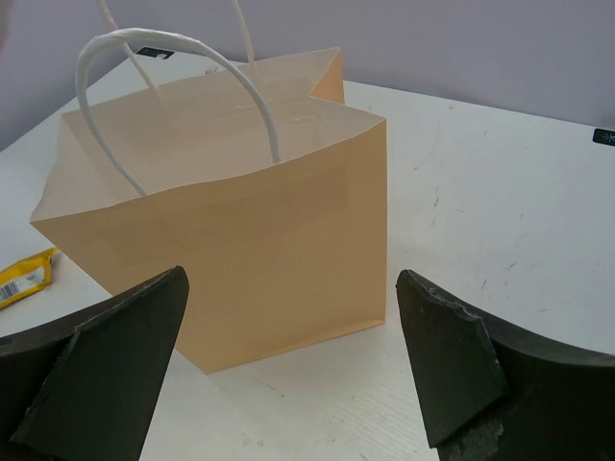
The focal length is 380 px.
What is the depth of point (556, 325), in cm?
39.4
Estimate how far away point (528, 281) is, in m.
0.43
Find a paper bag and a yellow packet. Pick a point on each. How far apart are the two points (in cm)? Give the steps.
Paper bag: pixel (279, 244), depth ≈ 26.3 cm
Yellow packet: pixel (26, 278), depth ≈ 51.8 cm
Offset across the image ≈ 37.5 cm
Depth offset = 51.8 - 26.3 = 25.5 cm
Distance = sqrt(offset across the image^2 + depth offset^2) = sqrt(37.5^2 + 25.5^2) = 45.3 cm
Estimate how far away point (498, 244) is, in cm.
46.1
